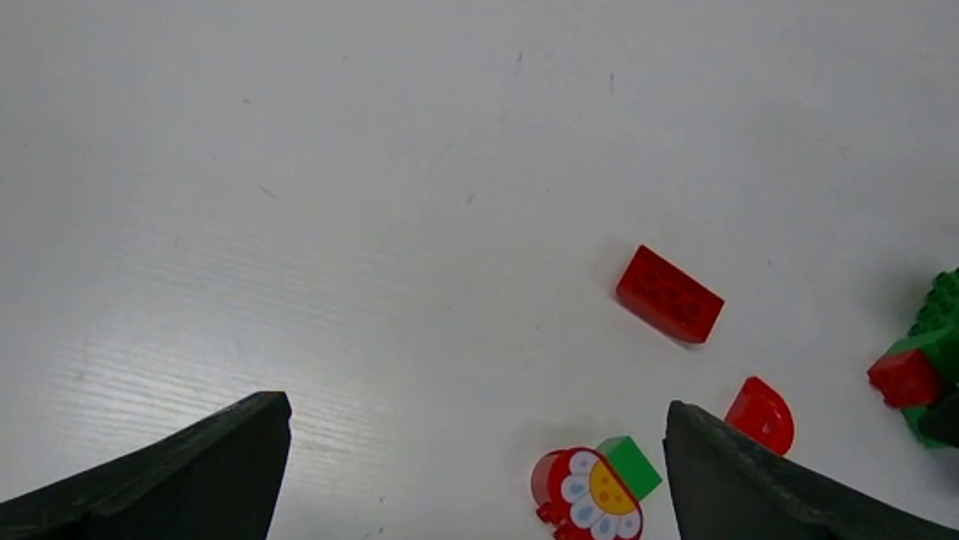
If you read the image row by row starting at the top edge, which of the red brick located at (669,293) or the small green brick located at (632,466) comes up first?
the red brick
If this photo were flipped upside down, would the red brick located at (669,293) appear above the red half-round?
no
